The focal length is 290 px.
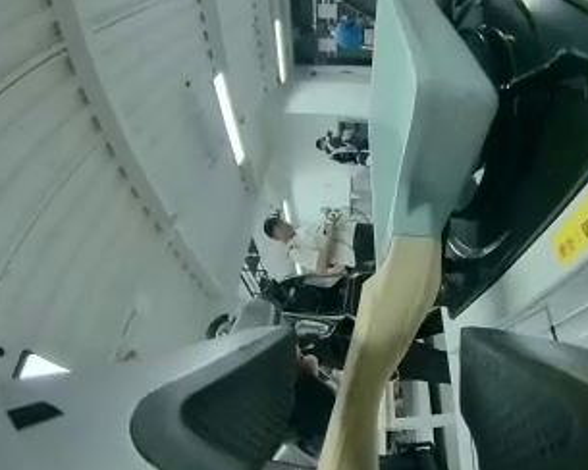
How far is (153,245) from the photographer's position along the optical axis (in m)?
3.07

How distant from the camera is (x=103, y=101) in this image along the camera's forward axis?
195.7 centimetres

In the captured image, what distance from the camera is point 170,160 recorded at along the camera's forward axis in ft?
10.44

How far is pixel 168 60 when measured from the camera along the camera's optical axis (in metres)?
2.79

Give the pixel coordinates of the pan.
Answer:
(430, 104)

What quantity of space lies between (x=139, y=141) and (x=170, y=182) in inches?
26.11

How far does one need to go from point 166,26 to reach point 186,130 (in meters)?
1.19

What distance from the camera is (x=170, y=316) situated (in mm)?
3413

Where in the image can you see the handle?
(365, 363)

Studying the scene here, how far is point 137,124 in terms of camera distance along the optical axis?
8.468 ft

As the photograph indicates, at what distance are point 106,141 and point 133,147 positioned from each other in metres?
0.24

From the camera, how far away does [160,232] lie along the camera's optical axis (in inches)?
125.16

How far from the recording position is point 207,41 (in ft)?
11.10

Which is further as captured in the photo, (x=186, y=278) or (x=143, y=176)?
(x=186, y=278)

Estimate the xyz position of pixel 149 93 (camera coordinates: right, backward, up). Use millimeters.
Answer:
(-1482, -2630, 1317)

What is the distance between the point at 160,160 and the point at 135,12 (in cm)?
146.6

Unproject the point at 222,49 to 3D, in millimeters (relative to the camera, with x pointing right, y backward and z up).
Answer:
(-1079, -3512, 2445)
